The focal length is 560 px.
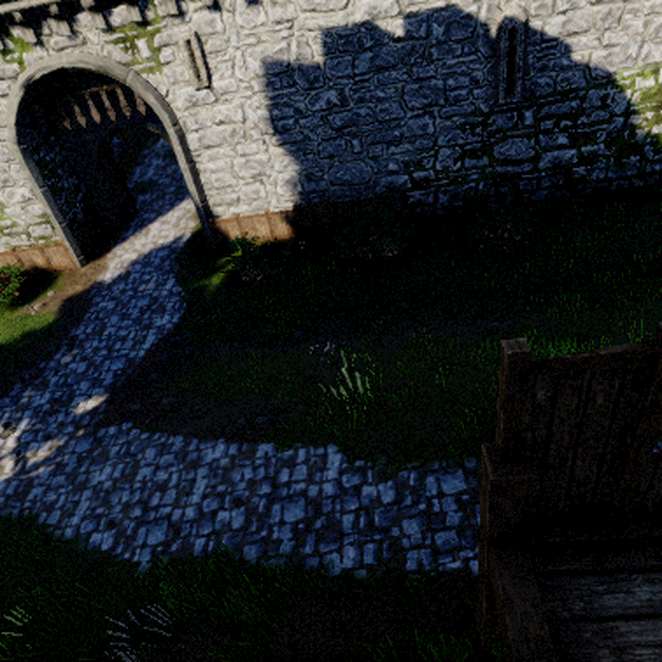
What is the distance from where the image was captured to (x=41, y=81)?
15.5 meters

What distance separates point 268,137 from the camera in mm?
16761

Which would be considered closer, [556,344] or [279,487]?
[279,487]

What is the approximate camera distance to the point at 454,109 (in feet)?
53.3

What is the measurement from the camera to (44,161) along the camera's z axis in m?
18.2

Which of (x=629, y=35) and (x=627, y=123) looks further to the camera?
(x=627, y=123)

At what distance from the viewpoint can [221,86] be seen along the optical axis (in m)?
15.7

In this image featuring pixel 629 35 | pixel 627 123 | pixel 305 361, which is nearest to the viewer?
pixel 305 361

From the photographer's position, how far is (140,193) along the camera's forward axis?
2333 cm

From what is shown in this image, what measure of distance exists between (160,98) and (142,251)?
5.85 metres

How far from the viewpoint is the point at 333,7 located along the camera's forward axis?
14.5m

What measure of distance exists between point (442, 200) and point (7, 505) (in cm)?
1476

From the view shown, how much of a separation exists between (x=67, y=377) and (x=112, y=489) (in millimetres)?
4868

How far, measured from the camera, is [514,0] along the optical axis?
1444 cm

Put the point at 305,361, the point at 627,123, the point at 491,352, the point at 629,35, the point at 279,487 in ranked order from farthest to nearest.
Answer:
the point at 627,123 → the point at 629,35 → the point at 305,361 → the point at 491,352 → the point at 279,487

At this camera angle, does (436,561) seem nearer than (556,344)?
Yes

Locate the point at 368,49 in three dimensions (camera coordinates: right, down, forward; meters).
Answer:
(0.99, -7.60, 15.17)

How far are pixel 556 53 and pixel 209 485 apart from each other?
558 inches

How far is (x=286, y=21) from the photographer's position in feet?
48.2

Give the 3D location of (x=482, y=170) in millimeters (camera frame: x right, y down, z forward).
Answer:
(4653, -4945, 17516)

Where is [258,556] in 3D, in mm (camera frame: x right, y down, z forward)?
(-1253, 3836, 9520)

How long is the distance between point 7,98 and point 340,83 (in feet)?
31.8

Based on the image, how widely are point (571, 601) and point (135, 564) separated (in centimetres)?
819
